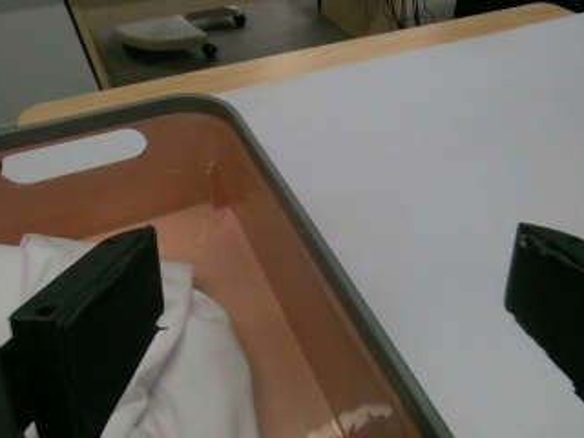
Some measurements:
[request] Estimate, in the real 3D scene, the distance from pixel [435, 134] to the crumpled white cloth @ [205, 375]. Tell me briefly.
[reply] 29.9 centimetres
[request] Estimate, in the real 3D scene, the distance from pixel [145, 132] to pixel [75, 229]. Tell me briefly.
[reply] 8.6 centimetres
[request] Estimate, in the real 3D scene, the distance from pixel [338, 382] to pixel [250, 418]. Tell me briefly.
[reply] 4.4 centimetres
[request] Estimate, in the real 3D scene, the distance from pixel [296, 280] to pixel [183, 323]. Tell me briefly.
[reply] 6.1 centimetres
